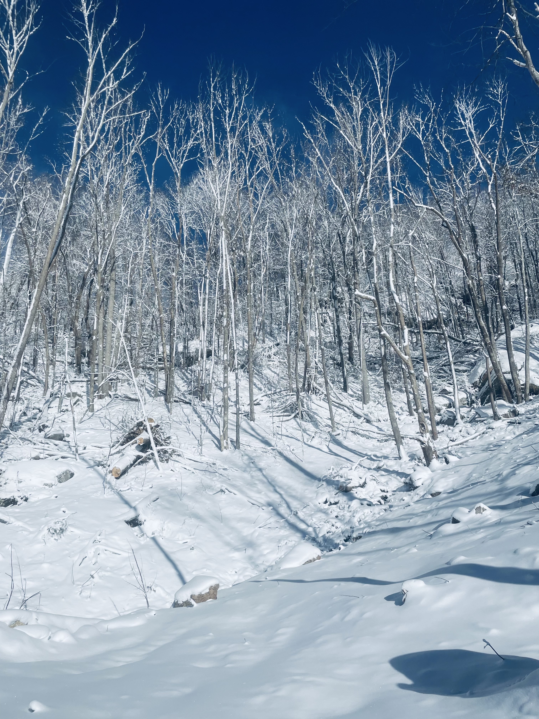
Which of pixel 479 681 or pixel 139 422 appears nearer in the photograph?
pixel 479 681

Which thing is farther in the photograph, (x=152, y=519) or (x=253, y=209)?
(x=253, y=209)

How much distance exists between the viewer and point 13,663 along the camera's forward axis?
313 centimetres

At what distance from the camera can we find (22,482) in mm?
10633

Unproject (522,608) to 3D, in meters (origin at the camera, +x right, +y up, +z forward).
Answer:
(1.75, -1.72, 2.75)

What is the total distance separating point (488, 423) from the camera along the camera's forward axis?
1290cm

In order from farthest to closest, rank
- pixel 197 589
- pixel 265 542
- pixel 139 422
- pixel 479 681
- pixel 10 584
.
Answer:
pixel 139 422 → pixel 265 542 → pixel 10 584 → pixel 197 589 → pixel 479 681

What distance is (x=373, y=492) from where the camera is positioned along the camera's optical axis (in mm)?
10531

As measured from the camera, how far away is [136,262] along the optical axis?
77.0ft

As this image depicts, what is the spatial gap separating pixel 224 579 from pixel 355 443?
8.35m

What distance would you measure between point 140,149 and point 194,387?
1144 centimetres

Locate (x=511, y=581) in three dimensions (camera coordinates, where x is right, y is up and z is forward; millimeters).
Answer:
(1897, -1739, 3119)

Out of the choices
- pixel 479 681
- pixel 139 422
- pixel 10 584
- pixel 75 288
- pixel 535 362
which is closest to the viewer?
pixel 479 681

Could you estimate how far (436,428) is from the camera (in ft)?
44.5

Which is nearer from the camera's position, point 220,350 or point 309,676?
point 309,676

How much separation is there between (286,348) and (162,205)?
9794mm

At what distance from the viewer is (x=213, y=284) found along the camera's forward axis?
23.3m

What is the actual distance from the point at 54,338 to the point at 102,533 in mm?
11715

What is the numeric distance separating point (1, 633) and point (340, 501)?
848 cm

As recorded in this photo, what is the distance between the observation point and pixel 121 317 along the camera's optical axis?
21.2m

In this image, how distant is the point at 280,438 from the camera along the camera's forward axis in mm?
15844

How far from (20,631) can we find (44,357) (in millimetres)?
19279

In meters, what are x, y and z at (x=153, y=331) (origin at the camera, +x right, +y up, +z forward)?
(-7.37, 1.76, 25.39)
